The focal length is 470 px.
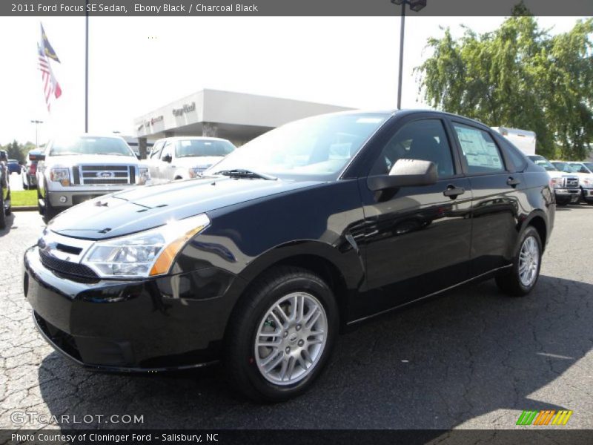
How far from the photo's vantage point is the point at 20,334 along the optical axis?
11.1 ft

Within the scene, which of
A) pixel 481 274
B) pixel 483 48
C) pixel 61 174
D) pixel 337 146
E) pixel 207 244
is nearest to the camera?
pixel 207 244

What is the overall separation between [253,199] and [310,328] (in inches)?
30.9

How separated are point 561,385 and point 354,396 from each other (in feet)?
4.19

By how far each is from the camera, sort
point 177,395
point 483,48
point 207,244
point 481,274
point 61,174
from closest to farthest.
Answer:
1. point 207,244
2. point 177,395
3. point 481,274
4. point 61,174
5. point 483,48

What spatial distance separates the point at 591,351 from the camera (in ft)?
10.8

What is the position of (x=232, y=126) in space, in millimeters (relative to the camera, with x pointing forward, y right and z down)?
(34062, -4672, -6994)

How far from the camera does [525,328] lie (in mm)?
3723

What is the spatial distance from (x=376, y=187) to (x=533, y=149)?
72.9ft

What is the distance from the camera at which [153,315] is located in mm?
2102

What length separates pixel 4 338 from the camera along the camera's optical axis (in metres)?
3.31

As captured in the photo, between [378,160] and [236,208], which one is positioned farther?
[378,160]

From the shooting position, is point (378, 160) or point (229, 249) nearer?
point (229, 249)

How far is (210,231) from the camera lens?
2.23m

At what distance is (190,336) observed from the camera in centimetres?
218

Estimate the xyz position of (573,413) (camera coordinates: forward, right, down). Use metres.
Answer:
(2.50, 1.48, 1.02)

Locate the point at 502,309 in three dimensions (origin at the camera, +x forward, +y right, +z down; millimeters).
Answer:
(4172, 1842, 777)

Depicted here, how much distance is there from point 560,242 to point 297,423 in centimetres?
705

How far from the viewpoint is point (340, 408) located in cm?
248

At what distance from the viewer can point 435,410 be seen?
8.14 feet

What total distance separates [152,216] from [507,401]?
2.17 meters

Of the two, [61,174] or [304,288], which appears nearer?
[304,288]

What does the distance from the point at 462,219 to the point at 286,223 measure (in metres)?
1.64
